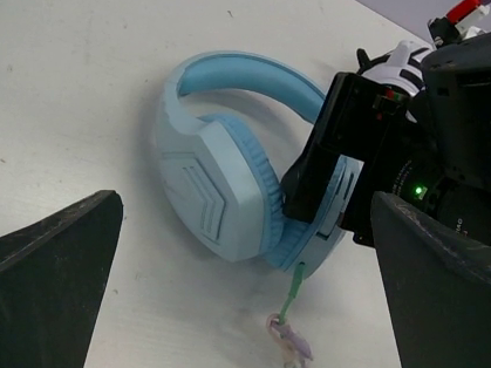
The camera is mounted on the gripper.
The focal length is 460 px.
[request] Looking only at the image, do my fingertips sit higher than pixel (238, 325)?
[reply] Yes.
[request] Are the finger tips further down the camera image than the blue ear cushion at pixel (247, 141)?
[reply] Yes.
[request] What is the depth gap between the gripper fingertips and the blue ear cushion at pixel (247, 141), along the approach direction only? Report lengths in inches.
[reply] About 4.9 inches along the axis.
